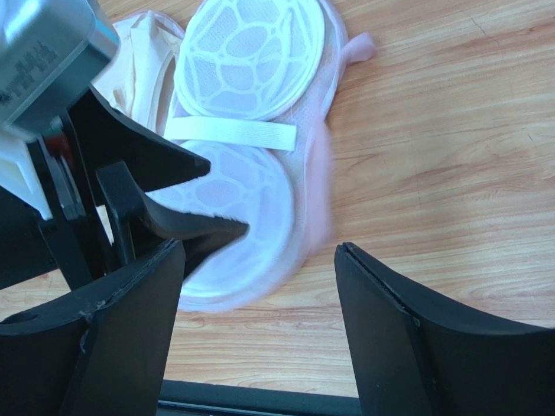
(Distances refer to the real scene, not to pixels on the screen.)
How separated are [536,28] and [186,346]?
38.8 centimetres

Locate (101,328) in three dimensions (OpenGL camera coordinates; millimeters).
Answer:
(-36, -25, -77)

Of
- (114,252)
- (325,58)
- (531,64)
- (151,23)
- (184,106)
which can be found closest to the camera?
(114,252)

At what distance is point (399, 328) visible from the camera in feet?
0.271

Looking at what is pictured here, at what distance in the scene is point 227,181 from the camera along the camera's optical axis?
36.2 centimetres

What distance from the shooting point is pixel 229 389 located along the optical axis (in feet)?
1.125

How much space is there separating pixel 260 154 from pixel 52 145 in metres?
0.228

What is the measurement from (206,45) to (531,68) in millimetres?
286

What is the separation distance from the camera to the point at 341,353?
303 millimetres

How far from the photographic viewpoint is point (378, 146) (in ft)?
1.019

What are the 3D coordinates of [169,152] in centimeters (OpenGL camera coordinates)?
(-6.2, 3.2, -21.5)

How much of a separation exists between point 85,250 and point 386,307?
117 mm

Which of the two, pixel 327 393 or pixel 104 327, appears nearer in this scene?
pixel 104 327

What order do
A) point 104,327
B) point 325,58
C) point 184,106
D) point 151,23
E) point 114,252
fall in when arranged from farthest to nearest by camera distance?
point 151,23, point 184,106, point 325,58, point 114,252, point 104,327

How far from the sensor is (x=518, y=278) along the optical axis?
0.849 feet

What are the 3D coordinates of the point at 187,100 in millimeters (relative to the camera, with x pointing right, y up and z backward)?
(-91, 108, -376)

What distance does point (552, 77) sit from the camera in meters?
0.264

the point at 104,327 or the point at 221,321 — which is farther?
the point at 221,321

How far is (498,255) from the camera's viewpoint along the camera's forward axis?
265 mm

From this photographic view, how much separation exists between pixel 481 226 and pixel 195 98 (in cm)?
27.2

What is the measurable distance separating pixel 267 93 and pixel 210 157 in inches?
3.15

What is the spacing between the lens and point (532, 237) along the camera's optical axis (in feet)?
0.847

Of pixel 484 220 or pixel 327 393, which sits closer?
pixel 484 220
